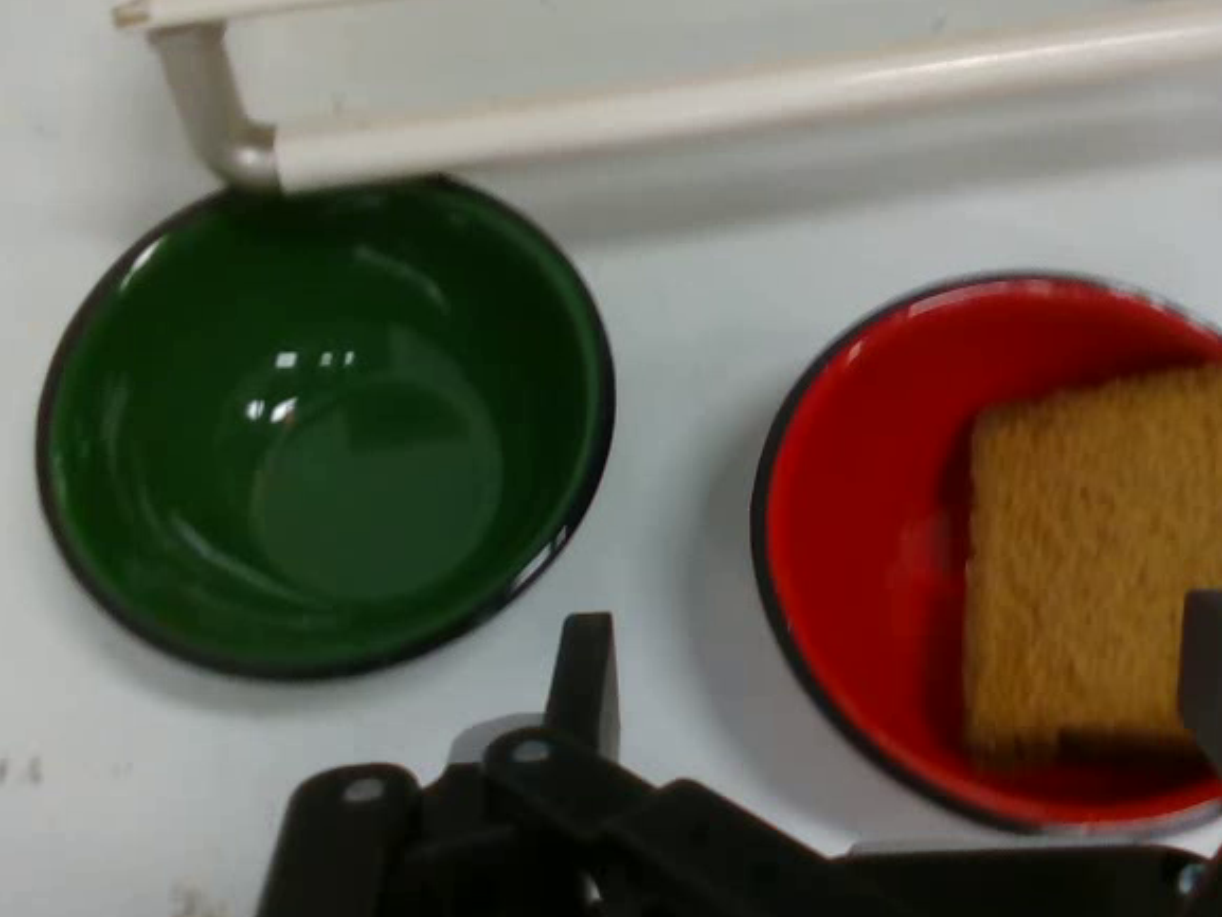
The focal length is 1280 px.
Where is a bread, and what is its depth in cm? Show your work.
Pixel: (1129, 492)
Endpoints: (1158, 373), (1158, 748)
Apparent span = 748 - 373 = 375 px
True span ≈ 10.3 cm
Depth = focal length * true span / apparent span = 1280 * 10.3 / 375 = 35.2 cm
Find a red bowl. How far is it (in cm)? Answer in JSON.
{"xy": [860, 481], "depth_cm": 38.2}
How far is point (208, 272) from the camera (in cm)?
38.1
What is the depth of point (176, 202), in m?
0.446
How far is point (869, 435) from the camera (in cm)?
37.8
